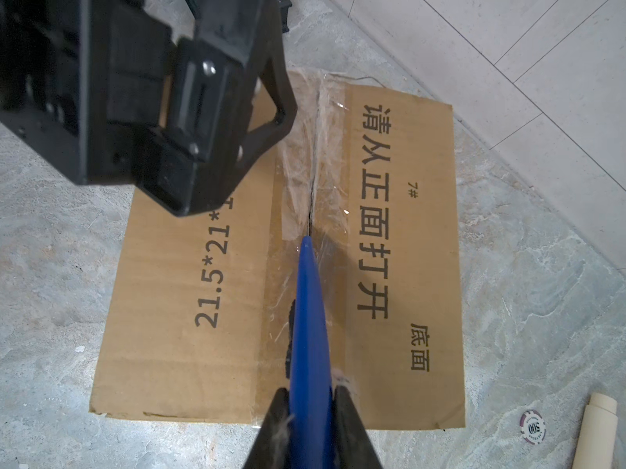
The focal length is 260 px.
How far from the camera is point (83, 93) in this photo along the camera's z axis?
2.53 inches

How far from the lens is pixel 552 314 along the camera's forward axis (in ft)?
1.373

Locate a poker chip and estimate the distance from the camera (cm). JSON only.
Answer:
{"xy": [533, 426], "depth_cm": 36.5}

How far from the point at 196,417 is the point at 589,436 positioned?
1.752 feet

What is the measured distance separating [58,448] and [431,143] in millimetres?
441

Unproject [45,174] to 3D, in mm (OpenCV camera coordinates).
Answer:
(-318, -68, 309)

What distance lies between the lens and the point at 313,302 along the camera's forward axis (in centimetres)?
9.8

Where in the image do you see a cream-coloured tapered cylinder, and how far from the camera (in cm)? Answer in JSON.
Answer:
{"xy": [598, 434], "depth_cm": 35.8}

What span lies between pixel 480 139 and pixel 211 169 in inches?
21.29

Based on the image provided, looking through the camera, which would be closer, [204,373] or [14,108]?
[14,108]

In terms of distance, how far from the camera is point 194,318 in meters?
0.138

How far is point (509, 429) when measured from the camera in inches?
14.11

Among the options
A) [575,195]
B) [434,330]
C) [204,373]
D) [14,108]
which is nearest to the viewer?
[14,108]

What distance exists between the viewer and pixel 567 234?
0.462m

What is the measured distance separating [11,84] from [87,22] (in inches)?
1.40

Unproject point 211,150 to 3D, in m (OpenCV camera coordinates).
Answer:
(-0.031, -0.024, 0.081)

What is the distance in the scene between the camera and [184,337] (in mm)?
135

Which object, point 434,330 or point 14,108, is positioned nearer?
point 14,108

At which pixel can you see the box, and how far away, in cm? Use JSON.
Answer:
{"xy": [187, 324], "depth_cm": 13.7}

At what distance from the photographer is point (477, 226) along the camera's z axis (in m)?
0.426
